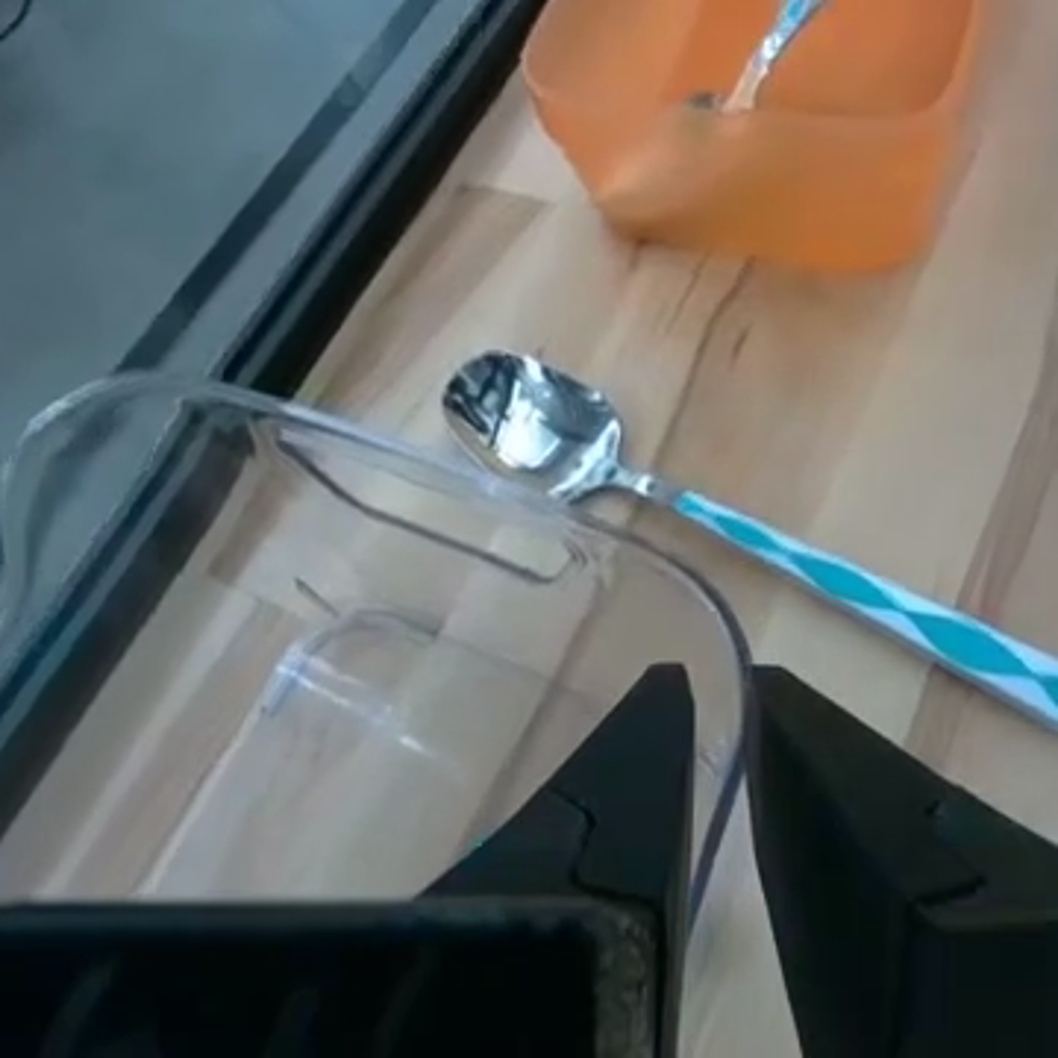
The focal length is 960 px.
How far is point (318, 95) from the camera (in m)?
1.758
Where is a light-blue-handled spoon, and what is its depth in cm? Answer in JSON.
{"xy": [536, 424], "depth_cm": 28.0}
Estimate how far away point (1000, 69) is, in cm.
32.9
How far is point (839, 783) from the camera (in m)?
0.075
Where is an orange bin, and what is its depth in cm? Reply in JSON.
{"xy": [794, 180], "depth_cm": 27.1}
